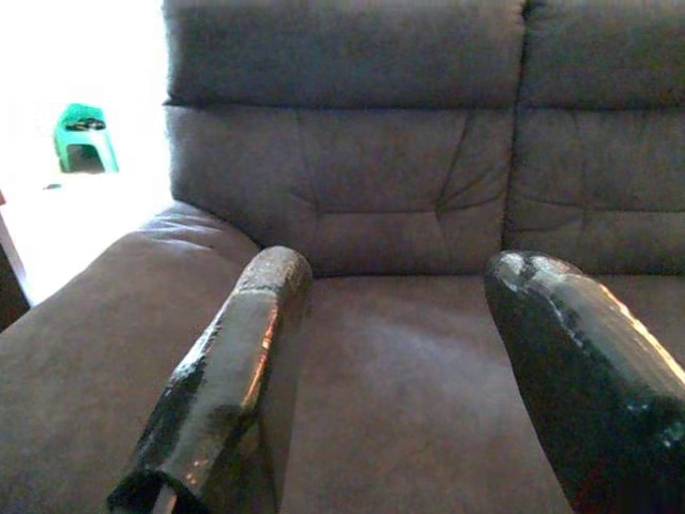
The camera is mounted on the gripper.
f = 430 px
Q: Estimate how far from the lens the spot at (206, 144) is. I need it in mm.
A: 775
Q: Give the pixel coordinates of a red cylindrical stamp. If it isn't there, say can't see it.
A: can't see it
Q: the depth at the seat cushion at (396, 374), in mm? If it isn't there, say can't see it.
A: 571
